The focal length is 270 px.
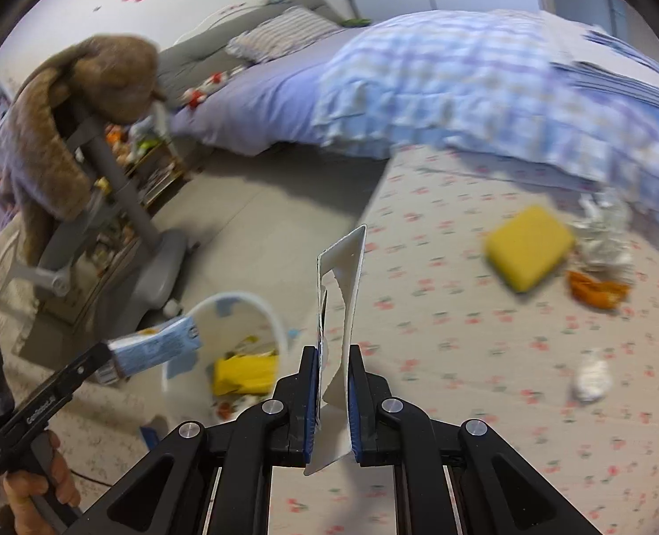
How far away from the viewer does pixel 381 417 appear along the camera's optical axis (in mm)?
70

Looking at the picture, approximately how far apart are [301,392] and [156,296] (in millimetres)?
879

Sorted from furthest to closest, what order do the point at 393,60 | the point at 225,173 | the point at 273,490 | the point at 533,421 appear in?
the point at 225,173 → the point at 393,60 → the point at 273,490 → the point at 533,421

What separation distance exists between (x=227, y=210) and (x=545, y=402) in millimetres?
1136

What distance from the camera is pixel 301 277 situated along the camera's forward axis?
71.5cm

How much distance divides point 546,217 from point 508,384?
164mm

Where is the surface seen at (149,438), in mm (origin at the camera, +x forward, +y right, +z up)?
(522, -506, -464)

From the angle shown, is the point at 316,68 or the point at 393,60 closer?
the point at 393,60

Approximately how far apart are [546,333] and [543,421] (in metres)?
0.08

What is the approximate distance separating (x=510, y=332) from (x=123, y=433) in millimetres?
818

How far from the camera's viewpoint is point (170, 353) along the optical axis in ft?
0.71

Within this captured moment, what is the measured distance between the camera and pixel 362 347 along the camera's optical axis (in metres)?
0.23

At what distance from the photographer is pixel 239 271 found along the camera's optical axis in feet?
2.67

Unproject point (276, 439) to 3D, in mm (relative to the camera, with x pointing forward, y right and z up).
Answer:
(64, -15, -48)

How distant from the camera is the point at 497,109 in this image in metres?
0.24

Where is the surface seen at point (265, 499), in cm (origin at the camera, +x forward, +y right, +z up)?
(4.4, -1.5, -5.2)

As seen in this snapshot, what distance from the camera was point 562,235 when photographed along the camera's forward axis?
0.19 m

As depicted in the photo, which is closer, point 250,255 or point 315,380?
point 315,380

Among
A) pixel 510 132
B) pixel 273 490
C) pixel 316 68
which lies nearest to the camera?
pixel 273 490

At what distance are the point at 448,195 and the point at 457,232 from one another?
59 millimetres

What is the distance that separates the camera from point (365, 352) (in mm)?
228

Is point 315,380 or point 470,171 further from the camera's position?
point 470,171

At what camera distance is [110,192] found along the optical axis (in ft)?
2.24
